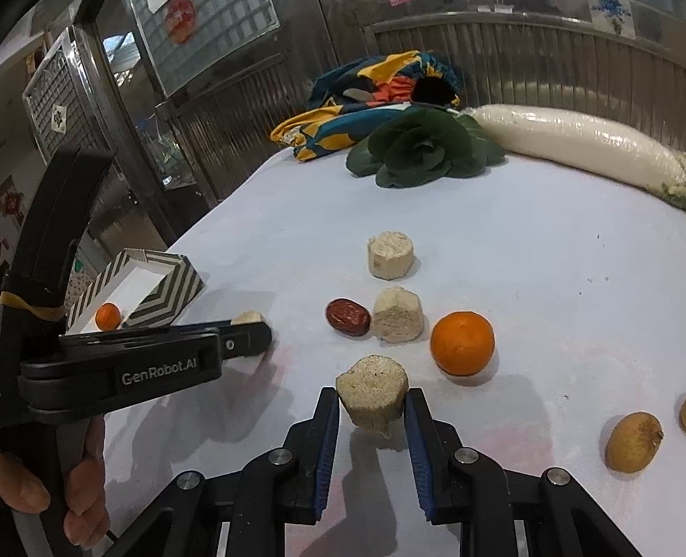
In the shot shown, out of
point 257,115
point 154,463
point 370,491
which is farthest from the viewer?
point 257,115

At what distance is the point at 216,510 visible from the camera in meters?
0.058

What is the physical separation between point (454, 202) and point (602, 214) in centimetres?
14.3

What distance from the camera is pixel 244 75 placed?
674mm

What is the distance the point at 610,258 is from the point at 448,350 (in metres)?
0.157

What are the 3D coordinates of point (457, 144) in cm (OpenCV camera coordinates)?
(11.8, -14.7, 29.0)

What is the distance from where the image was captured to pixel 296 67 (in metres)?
0.596

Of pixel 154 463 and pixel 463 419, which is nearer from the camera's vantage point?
pixel 463 419

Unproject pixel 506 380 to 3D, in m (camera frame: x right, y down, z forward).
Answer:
(0.081, 0.048, 0.129)

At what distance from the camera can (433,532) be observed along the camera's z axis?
87mm

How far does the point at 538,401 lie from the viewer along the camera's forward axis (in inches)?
4.52

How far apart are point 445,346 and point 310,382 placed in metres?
0.077

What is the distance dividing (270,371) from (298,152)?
0.384 m

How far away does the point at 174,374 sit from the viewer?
9.4cm

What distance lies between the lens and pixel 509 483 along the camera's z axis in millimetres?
59

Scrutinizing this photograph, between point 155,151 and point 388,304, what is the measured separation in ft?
6.706

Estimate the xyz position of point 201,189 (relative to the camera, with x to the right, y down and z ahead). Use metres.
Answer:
(-0.605, -0.398, 1.188)

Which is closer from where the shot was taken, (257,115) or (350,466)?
(350,466)

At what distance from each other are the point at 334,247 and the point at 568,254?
185 millimetres

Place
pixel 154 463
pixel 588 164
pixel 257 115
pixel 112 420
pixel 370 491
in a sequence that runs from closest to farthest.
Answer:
pixel 370 491
pixel 154 463
pixel 112 420
pixel 588 164
pixel 257 115

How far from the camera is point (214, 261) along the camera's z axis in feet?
1.016

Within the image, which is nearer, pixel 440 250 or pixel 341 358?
pixel 341 358

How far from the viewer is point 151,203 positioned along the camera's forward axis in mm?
1662
